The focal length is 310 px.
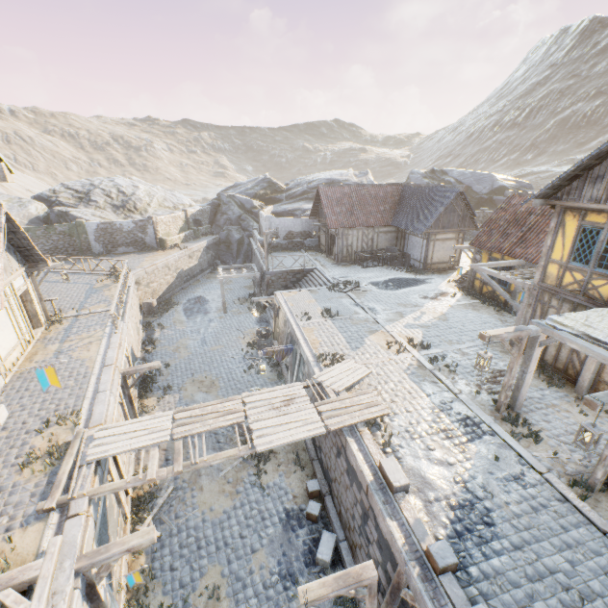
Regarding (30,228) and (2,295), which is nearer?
(2,295)

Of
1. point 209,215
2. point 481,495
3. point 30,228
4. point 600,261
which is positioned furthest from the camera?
point 209,215

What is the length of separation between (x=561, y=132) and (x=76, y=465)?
111794 millimetres

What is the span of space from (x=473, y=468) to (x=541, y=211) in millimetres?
14340

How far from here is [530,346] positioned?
894 centimetres

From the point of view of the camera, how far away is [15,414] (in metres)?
9.87

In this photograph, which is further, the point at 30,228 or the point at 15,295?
the point at 30,228

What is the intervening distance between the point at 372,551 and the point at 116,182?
45639 millimetres

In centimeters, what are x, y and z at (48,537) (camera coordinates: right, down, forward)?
(-535, 488, 645)

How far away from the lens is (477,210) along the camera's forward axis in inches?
1400

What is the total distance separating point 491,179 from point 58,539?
44.9 meters

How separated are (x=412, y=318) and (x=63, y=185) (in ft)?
136

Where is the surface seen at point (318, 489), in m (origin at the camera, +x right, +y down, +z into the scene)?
(0.51, 6.30, 10.46)

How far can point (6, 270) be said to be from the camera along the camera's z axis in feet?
41.5

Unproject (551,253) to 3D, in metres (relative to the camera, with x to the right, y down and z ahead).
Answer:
(9.00, -1.84, 11.16)

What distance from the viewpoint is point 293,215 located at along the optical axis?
3750 centimetres

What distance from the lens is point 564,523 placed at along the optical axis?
6.61 meters

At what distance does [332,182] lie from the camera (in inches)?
1672

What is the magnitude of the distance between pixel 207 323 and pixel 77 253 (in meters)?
16.1

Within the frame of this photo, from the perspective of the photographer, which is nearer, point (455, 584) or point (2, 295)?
point (455, 584)

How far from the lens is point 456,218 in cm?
2212

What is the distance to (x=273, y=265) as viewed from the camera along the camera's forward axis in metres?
25.5

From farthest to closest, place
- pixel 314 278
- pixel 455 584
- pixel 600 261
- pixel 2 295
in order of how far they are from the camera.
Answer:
pixel 314 278
pixel 2 295
pixel 600 261
pixel 455 584
